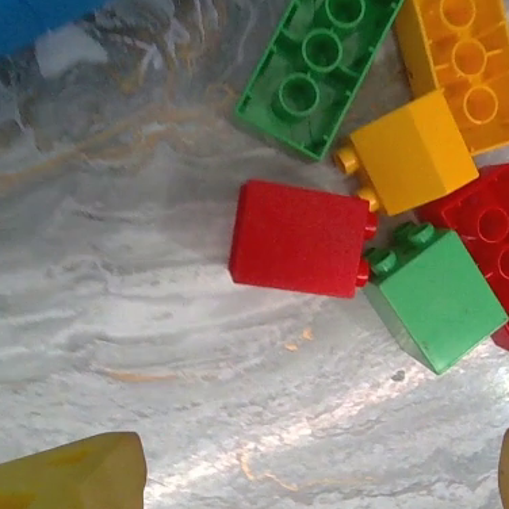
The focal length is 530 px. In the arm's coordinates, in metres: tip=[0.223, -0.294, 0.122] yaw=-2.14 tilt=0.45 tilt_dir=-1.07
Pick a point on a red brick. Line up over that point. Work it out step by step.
Red brick: at (301, 236)
Going straight down, the gripper lands at: (256, 341)
Error right in the picture ≈ 0.011 m
Error up in the picture ≈ 0.038 m
Picture right, in the arm's axes = (cos(yaw), sin(yaw)) = (cos(-2.14), sin(-2.14)) = (-0.539, -0.842)
Picture up, in the arm's axes = (-sin(yaw), cos(yaw)) = (0.842, -0.539)
Move = error right * picture right + error up * picture up = 0.011 * (-0.539, -0.842) + 0.038 * (0.842, -0.539) = (0.026, -0.030) m
Target = tip + move = (0.223, -0.294) + (0.026, -0.030) = (0.249, -0.324) m
Distance to move = sqrt(0.026^2 + (-0.030)^2) = 0.040 m
Already lined up (within 0.02 m)? 0.040 >= 0.02, so no
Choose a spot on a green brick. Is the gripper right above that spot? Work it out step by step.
Green brick: at (435, 297)
Going straight down, the gripper lands at: (256, 341)
Error right in the picture ≈ 0.055 m
Error up in the picture ≈ 0.018 m
Picture right, in the arm's axes = (cos(yaw), sin(yaw)) = (cos(-2.14), sin(-2.14)) = (-0.539, -0.842)
Picture up, in the arm's axes = (-sin(yaw), cos(yaw)) = (0.842, -0.539)
Move = error right * picture right + error up * picture up = 0.055 * (-0.539, -0.842) + 0.018 * (0.842, -0.539) = (-0.014, -0.056) m
Target = tip + move = (0.223, -0.294) + (-0.014, -0.056) = (0.209, -0.350) m
Distance to move = sqrt((-0.014)^2 + (-0.056)^2) = 0.058 m
Lined up (within 0.02 m)? 0.058 >= 0.02, so no
